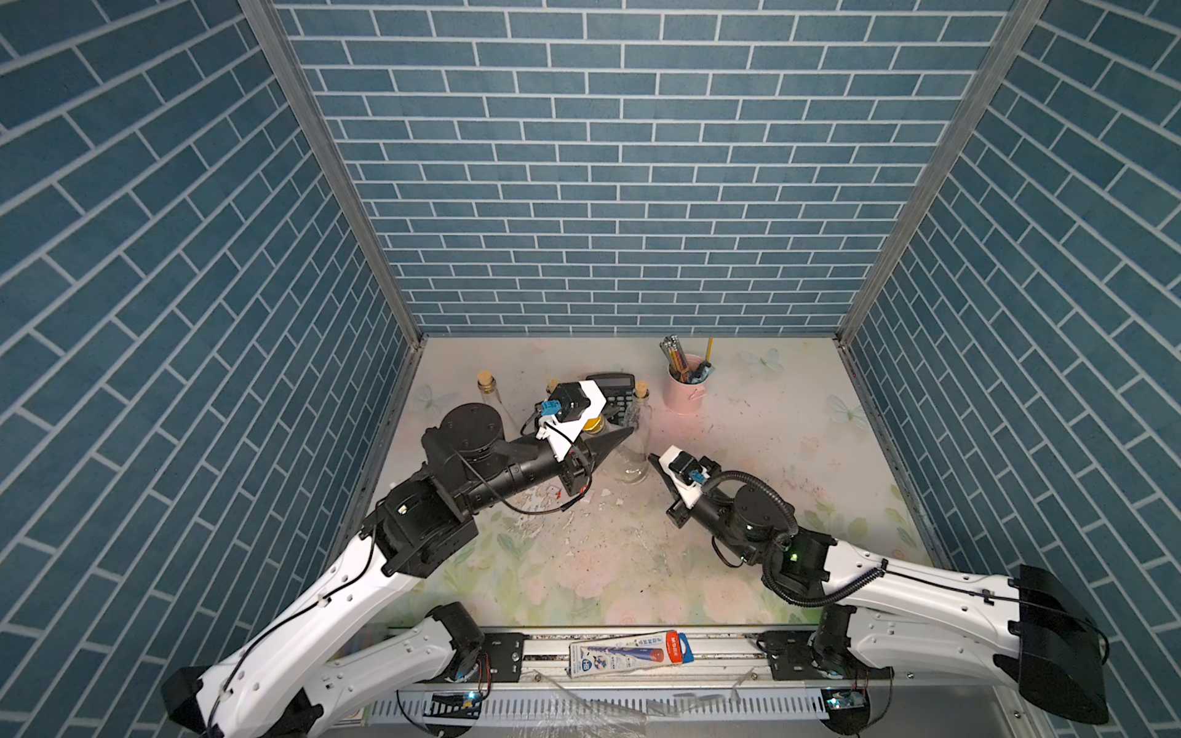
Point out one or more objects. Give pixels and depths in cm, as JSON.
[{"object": "pens in bucket", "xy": [670, 345], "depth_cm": 97.2}]
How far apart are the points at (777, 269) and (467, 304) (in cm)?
79.6
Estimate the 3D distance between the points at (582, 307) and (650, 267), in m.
0.211
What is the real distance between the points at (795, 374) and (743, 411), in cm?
19.6
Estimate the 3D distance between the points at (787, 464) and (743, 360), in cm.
31.0
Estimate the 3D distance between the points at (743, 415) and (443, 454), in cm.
82.4
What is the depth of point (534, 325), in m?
1.255
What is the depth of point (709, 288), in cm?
115.3
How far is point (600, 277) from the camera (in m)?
1.123
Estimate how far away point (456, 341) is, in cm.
122.6
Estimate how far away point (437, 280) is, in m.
1.132
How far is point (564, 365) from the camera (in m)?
1.178
